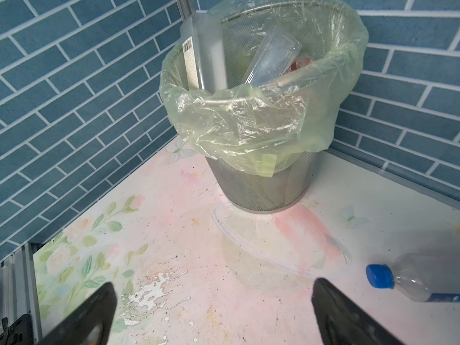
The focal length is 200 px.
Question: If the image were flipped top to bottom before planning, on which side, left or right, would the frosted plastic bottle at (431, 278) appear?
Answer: right

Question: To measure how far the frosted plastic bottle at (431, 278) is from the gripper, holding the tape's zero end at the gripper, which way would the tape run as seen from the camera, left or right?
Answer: right

